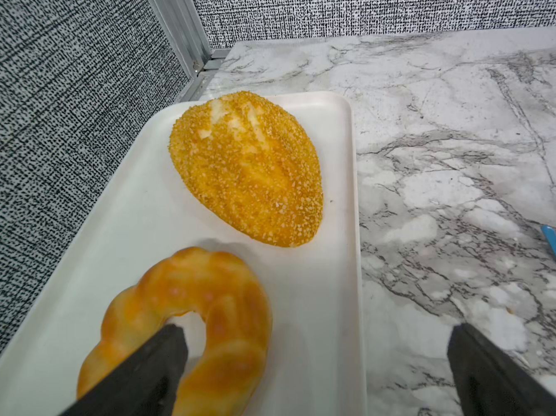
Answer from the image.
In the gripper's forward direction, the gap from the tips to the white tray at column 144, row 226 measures 12.2 cm.
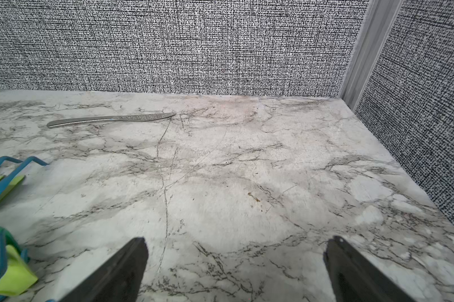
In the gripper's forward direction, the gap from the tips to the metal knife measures 29.2 cm.
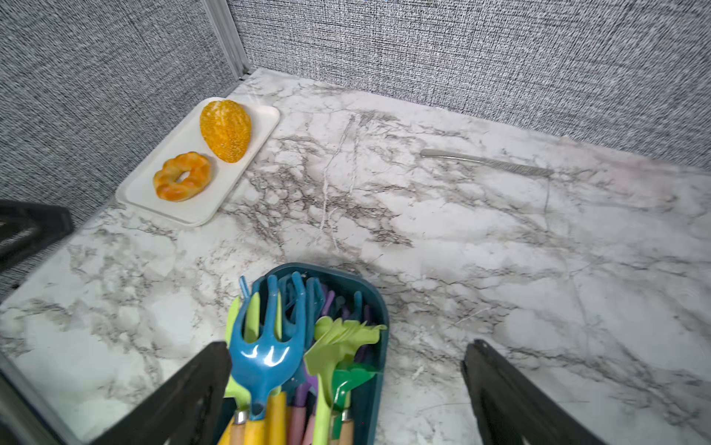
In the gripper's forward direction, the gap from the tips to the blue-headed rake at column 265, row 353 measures 8.9 cm.
